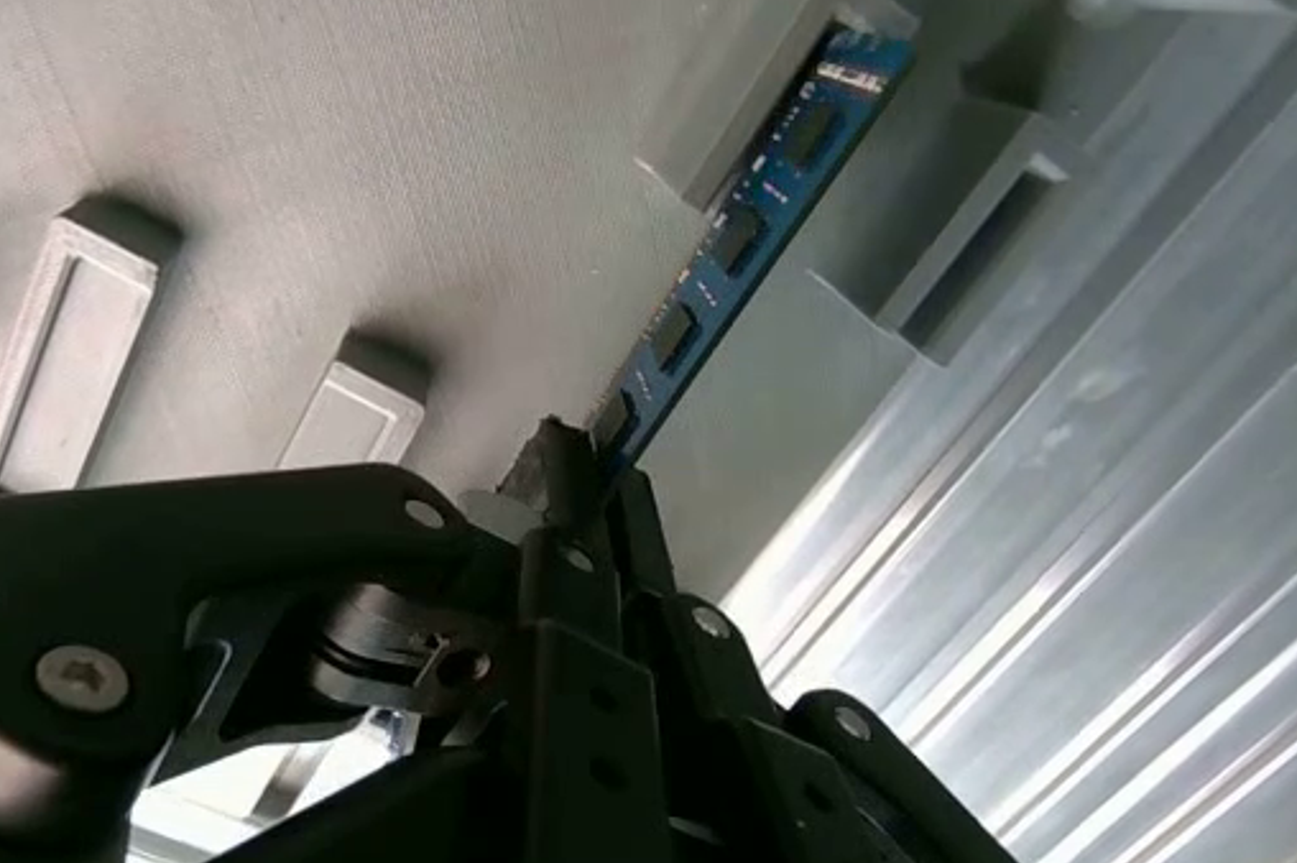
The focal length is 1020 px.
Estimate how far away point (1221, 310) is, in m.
0.182
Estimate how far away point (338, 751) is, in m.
0.234
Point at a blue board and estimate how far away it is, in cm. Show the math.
Position in the image: (851, 75)
Endpoints: (598, 442), (877, 39)
Span in the image = sqrt((877 - 598)^2 + (442 - 39)^2) = 490 px
Actual span: about 6.6 cm
Distance from the camera = focal length * actual span / span in the image = 1020 * 6.6 / 490 = 13.7 cm
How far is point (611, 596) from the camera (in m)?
0.123
